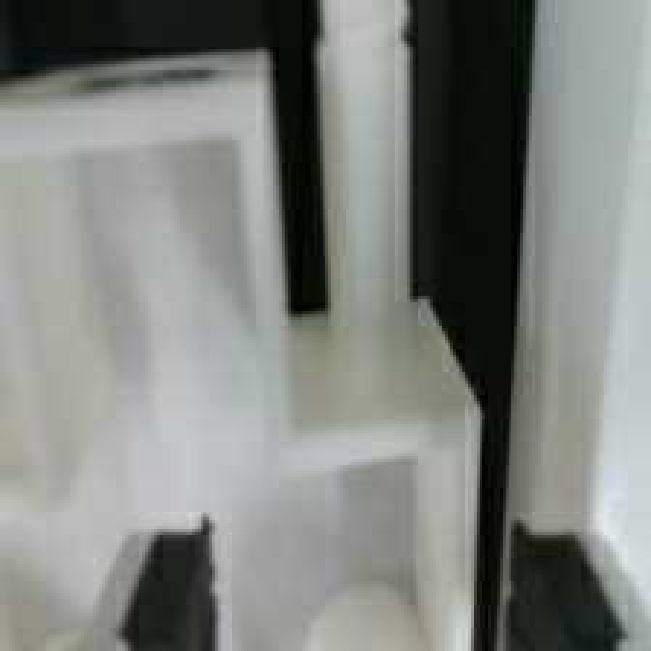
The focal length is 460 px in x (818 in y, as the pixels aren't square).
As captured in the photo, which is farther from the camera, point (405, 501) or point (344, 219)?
point (405, 501)

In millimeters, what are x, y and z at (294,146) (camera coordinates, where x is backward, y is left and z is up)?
(-90, 7, 19)

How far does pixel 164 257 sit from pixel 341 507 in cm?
5.1

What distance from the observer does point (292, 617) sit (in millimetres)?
114

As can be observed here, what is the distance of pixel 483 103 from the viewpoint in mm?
92

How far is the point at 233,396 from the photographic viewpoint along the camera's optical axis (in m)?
0.099

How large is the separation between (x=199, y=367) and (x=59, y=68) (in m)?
0.040

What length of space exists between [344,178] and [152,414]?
0.164 feet

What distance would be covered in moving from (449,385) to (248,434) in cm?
4.5

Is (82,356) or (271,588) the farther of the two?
(271,588)

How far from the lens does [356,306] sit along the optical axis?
90 millimetres

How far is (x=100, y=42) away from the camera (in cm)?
8.3

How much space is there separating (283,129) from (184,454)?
46mm

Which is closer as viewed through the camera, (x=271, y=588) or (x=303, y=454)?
(x=303, y=454)

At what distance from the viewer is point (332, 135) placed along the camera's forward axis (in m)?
0.085

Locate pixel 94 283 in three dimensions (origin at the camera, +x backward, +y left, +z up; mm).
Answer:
(-91, 46, 4)

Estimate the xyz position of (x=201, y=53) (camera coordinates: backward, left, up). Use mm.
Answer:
(-84, 24, 28)

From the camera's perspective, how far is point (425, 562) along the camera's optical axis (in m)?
0.108

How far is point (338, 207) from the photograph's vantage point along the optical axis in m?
0.088

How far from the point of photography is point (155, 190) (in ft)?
0.289
